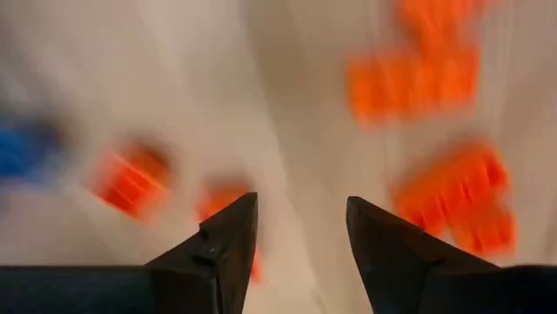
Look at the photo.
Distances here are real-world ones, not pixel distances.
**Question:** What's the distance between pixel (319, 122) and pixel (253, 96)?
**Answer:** 4.3 cm.

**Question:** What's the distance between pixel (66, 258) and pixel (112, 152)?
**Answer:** 10.2 cm.

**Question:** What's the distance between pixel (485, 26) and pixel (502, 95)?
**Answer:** 4.5 cm.

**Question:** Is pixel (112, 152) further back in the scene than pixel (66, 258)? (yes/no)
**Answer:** No.

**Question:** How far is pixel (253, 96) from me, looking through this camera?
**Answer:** 16.5 cm.

